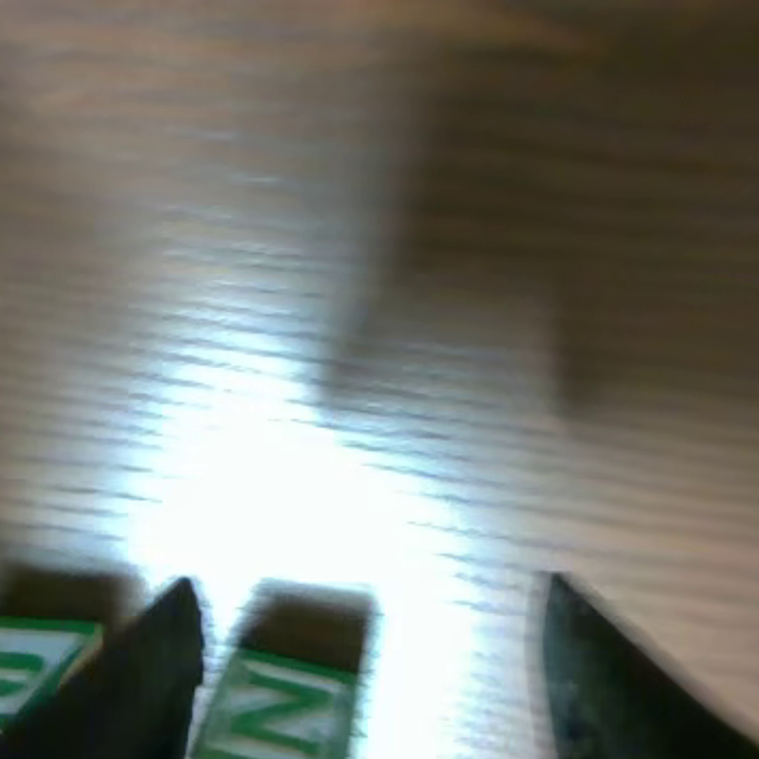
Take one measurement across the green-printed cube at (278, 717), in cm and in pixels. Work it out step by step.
Actual size ≈ 2.6 cm
Edge pixels: (210, 705), (349, 731)
Apparent size = √((349 - 210)² + (731 - 705)²) = 141 px
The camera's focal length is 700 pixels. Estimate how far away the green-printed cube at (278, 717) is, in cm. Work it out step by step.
Distance = focal length × actual size / apparent size = 700 × 2.6 / 141 = 12.9 cm
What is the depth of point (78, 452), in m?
0.13
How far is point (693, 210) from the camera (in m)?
0.11
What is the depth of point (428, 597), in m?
0.13
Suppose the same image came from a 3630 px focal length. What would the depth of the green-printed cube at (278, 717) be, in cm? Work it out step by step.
Distance = focal length × actual size / apparent size = 3630 × 2.6 / 141 = 66.9 cm
